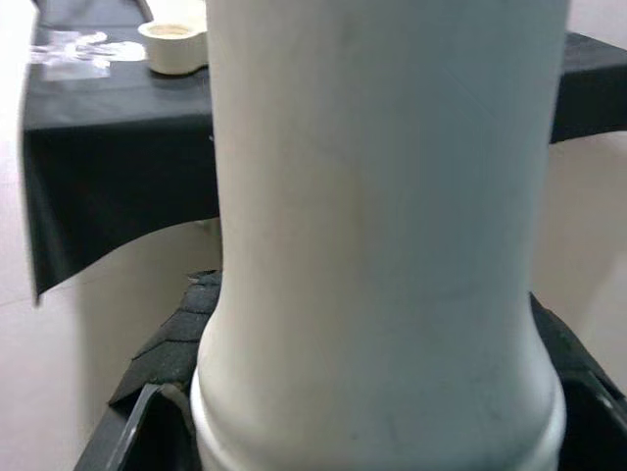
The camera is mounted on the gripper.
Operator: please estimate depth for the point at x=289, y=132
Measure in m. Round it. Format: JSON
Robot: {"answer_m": 0.06}
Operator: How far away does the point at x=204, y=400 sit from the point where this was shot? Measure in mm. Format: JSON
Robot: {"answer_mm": 65}
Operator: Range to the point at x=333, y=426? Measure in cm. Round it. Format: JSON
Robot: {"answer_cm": 6}
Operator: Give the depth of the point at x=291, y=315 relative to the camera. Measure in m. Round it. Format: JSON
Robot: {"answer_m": 0.06}
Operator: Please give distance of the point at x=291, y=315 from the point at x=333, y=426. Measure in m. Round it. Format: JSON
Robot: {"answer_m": 0.02}
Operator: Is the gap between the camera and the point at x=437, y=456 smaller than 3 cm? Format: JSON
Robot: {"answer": false}
